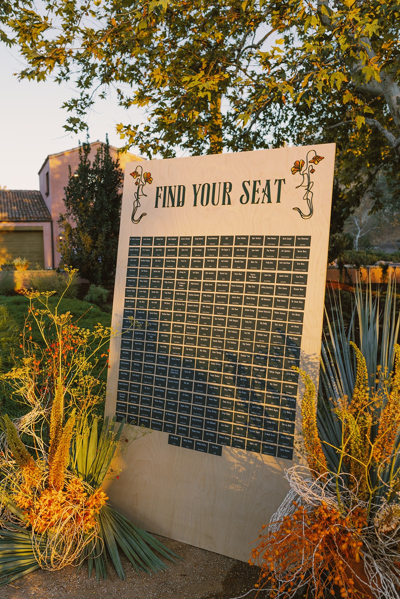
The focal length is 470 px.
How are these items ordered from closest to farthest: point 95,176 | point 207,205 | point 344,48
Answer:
point 207,205
point 344,48
point 95,176

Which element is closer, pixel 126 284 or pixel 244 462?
pixel 244 462

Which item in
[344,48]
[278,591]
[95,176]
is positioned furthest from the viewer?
[95,176]

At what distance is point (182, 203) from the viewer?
11.6 feet

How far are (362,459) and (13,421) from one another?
2927 millimetres

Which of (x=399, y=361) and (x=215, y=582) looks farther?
(x=215, y=582)

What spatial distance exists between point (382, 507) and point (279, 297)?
4.43 feet

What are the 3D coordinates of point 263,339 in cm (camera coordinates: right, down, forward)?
(42, 27, 309)

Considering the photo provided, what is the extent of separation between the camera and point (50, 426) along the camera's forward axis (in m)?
2.94

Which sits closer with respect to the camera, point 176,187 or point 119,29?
point 176,187

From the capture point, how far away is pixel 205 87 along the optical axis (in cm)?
550

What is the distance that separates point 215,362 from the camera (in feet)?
10.7

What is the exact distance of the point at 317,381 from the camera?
288 cm

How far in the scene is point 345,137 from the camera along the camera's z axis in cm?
968

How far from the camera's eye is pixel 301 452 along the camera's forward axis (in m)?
2.89

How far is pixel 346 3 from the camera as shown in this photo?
4602 mm

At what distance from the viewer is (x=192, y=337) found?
337cm

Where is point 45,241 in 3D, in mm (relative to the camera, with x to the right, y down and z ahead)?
(-8318, -3139, 25062)

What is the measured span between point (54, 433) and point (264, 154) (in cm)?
232

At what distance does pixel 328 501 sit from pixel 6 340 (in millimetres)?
5213

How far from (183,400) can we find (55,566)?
4.22ft

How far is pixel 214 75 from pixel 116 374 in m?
4.70

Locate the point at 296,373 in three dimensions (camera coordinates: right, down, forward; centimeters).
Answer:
(62, 47, 297)
